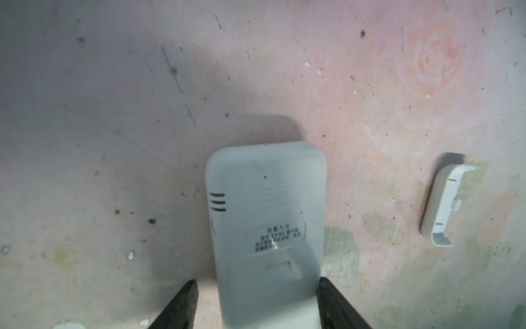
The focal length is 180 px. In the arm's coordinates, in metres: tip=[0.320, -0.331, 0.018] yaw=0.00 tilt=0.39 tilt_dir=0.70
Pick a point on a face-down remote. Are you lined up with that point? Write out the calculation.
Face-down remote: pixel (266, 213)
Going straight down, the gripper lands at: (254, 286)
Gap right in the picture: about 0.001 m
Gap up in the picture: about 0.041 m
Picture right, in the arm's axes = (cos(yaw), sin(yaw)) = (cos(0.00), sin(0.00)) = (1.000, 0.000)
Picture up, in the arm's axes = (-sin(yaw), cos(yaw)) = (0.000, 1.000)
Move = gap right * picture right + gap up * picture up = 0.001 * (1.000, 0.000) + 0.041 * (0.000, 1.000) = (0.001, 0.041) m
Goal = tip + move = (0.320, -0.331) + (0.001, 0.041) = (0.321, -0.290) m
Distance to move = sqrt(0.001^2 + 0.041^2) = 0.041 m
Lined up (within 0.02 m)? 0.041 >= 0.02, so no
